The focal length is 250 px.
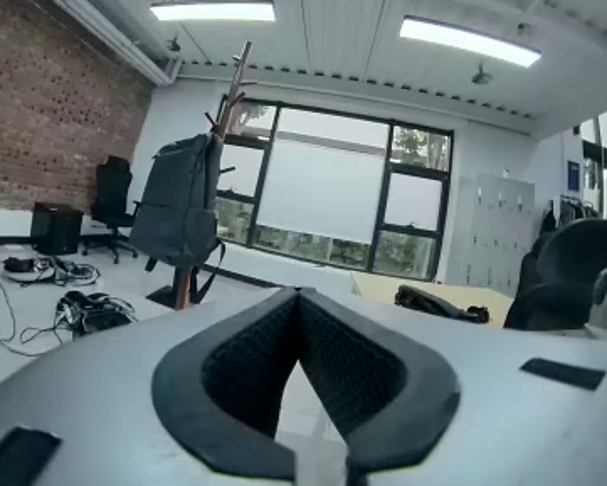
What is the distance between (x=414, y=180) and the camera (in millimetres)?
3250

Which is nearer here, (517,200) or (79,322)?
(79,322)

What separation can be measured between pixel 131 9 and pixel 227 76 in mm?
1546

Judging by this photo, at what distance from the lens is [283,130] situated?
10.890 feet

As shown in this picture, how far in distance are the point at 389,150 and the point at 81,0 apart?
397.8 cm

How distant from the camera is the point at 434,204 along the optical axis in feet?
10.75

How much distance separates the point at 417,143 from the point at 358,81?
3.928 feet

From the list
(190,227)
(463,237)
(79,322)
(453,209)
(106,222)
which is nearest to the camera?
(190,227)

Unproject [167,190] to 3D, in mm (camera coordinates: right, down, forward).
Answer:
(-402, -137, 679)

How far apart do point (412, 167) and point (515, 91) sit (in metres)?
1.63

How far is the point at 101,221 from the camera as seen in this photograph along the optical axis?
2461 millimetres

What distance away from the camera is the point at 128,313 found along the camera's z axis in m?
1.71

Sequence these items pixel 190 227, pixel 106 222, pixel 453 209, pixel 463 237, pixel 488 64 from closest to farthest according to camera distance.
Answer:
pixel 190 227 < pixel 488 64 < pixel 106 222 < pixel 463 237 < pixel 453 209

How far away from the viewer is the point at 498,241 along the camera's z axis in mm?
2561

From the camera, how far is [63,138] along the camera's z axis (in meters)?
2.02

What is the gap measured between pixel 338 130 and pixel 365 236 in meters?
1.50

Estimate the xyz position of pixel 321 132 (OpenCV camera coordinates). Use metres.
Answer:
(0.273, -1.522, 3.276)

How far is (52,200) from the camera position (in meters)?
2.18

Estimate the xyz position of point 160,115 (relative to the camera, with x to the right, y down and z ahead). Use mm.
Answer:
(-2189, -1828, 3146)

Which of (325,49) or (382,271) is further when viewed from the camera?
(382,271)

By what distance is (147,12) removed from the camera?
5.722 feet

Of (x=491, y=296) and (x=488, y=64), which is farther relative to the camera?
(x=488, y=64)

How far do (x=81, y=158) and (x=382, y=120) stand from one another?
4050 mm
